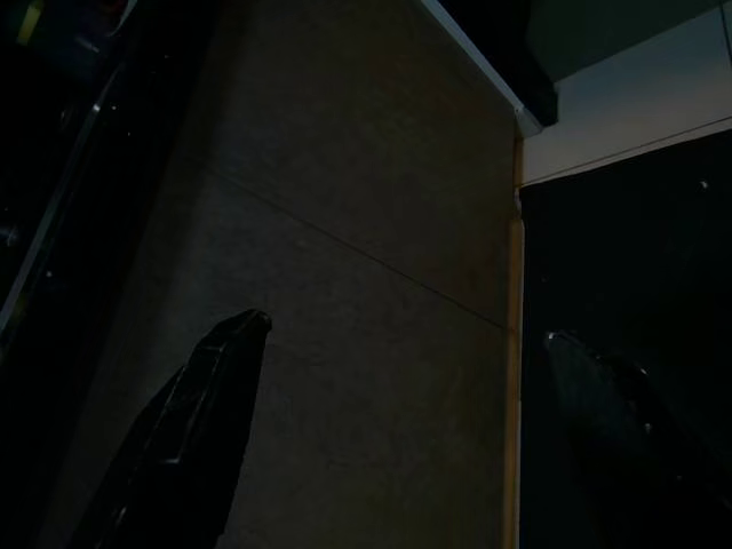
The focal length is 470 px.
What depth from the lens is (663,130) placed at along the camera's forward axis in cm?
91.5

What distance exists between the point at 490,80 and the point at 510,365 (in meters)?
0.636

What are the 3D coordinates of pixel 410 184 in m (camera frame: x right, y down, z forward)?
(0.069, -0.144, 0.798)

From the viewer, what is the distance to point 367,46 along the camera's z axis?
791 millimetres

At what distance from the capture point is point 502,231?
3.256 ft

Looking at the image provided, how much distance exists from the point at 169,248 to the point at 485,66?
83.0 cm

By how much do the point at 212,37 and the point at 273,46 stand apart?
3.78 inches

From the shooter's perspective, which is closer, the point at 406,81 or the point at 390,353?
the point at 390,353

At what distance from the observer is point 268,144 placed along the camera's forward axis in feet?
1.949

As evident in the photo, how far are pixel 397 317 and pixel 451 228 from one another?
9.37 inches

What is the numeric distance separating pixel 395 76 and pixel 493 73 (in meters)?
0.325

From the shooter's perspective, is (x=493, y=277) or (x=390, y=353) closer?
(x=390, y=353)

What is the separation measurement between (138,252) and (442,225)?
0.531 meters

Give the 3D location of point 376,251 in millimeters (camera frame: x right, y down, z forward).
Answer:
(10, -26, 704)

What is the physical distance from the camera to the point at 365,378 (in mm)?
633

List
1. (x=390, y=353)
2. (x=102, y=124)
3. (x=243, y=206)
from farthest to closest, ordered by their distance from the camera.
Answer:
1. (x=390, y=353)
2. (x=243, y=206)
3. (x=102, y=124)

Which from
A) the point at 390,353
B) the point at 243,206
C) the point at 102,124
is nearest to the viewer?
the point at 102,124

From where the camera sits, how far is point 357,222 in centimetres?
68.5

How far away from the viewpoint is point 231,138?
1.822ft

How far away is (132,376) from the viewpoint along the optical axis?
419mm

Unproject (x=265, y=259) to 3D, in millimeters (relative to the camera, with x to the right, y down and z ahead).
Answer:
(-124, -11, 554)

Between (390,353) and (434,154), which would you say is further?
(434,154)

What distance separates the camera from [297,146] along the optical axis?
0.630 m
